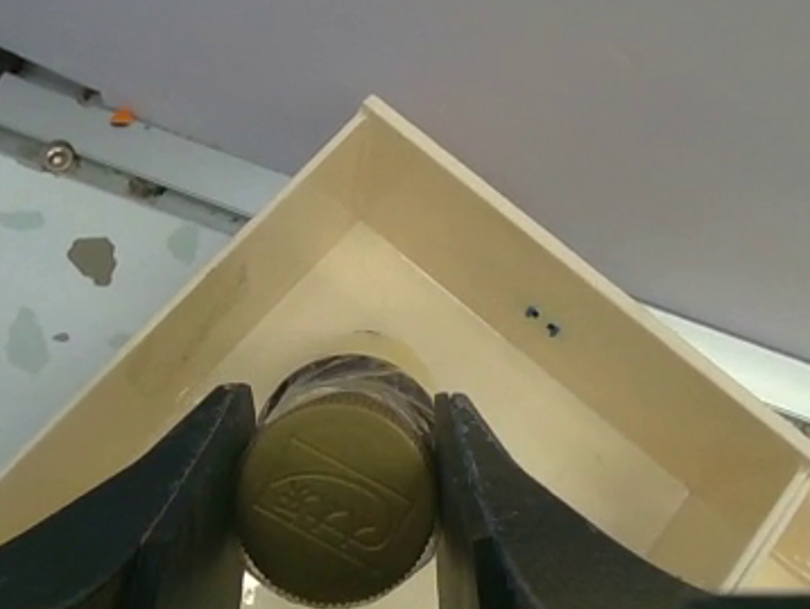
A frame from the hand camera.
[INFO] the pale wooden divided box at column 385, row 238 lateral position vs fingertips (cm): right by 0.7
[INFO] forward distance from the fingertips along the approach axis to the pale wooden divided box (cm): 12.9
